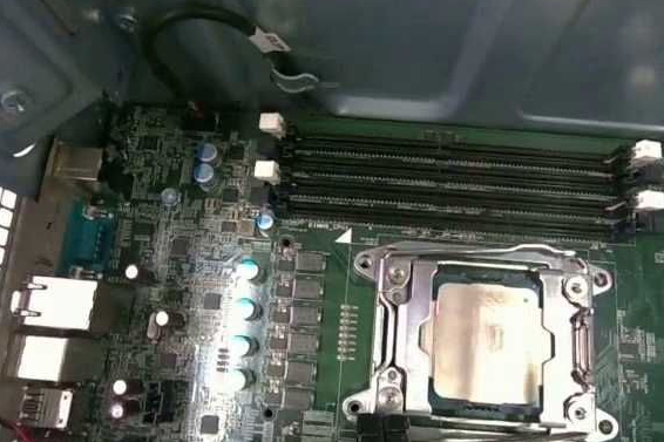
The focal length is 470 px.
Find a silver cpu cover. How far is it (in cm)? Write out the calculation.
Position in the image: (496, 338)
Edges: (374, 341), (593, 347)
Apparent size = sqrt((593 - 374)^2 + (347 - 341)^2) = 219 px
Actual size: about 8.3 cm
Distance from the camera = focal length * actual size / apparent size = 470 * 8.3 / 219 = 17.8 cm
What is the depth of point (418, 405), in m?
0.17
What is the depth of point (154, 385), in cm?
16.6
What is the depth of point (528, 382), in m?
0.17
